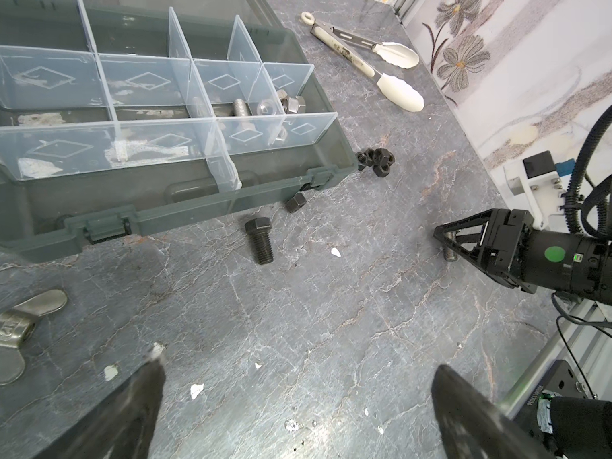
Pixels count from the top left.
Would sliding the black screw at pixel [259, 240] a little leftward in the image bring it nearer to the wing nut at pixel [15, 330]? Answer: Yes.
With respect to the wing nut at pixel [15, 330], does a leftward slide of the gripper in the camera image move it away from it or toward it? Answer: Toward it.
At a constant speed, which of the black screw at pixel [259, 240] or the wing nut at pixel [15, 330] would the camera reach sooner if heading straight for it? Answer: The wing nut.
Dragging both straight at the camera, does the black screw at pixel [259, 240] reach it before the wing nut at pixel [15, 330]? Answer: No.
